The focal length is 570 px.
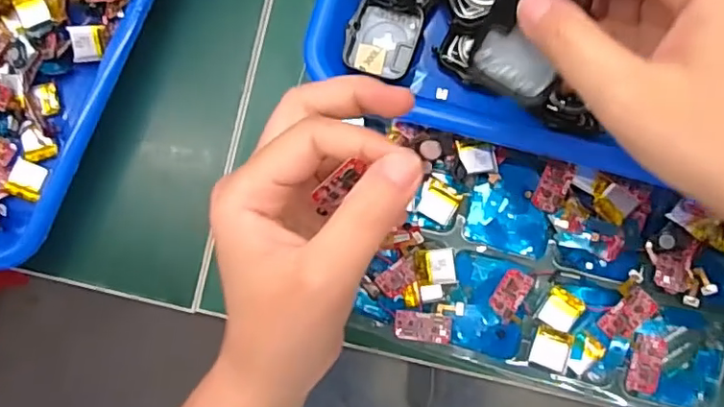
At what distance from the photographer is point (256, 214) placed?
8.05 inches

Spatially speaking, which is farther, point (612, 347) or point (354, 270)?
point (612, 347)

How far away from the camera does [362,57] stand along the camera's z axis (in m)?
0.30

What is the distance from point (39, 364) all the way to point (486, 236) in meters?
1.40

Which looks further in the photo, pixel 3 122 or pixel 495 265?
pixel 3 122

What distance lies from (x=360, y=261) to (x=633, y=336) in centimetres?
18.6

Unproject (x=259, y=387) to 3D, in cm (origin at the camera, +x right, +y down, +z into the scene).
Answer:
(-3.9, 7.0, 21.9)

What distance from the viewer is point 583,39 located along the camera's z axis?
0.20 metres

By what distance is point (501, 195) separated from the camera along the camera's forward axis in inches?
12.29

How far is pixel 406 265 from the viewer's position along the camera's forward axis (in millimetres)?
308

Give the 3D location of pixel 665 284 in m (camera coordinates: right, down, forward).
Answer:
(0.156, 0.042, 0.293)

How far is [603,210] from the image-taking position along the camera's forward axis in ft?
0.97

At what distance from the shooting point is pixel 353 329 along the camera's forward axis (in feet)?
1.01

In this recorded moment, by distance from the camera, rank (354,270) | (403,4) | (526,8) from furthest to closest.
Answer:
(403,4) > (526,8) > (354,270)

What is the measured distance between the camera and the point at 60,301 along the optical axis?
4.378 ft

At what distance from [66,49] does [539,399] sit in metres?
0.39

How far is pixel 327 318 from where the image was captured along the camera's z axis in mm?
193

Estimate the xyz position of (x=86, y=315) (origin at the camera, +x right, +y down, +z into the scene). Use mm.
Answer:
(-679, 276, 1413)

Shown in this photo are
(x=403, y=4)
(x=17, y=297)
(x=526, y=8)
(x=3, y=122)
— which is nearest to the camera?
(x=526, y=8)

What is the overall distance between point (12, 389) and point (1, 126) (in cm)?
126.0

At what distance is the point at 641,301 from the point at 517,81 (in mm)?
141

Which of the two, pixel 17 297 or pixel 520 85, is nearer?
pixel 520 85

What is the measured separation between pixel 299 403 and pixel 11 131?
0.24m
